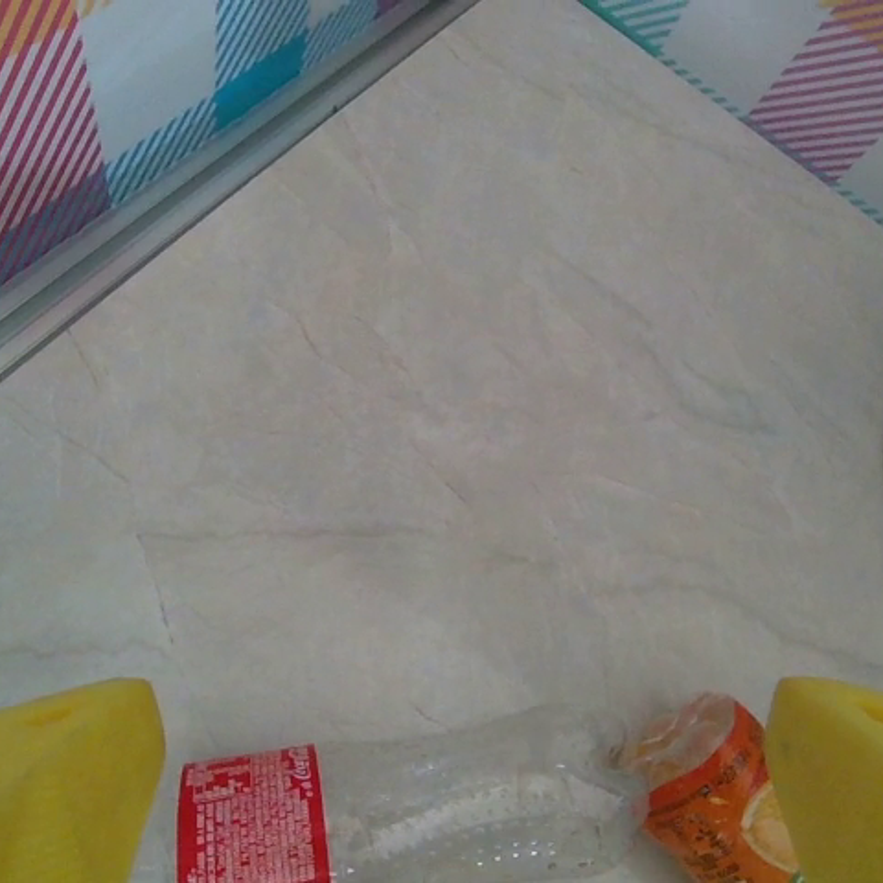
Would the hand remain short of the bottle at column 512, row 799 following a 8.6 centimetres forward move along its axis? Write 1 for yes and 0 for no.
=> 1
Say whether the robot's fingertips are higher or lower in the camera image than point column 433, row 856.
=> higher
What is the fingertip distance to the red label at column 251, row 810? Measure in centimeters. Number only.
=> 17.2
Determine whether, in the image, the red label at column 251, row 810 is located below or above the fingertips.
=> below
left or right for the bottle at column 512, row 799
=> right
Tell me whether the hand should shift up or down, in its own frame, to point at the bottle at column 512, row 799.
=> down
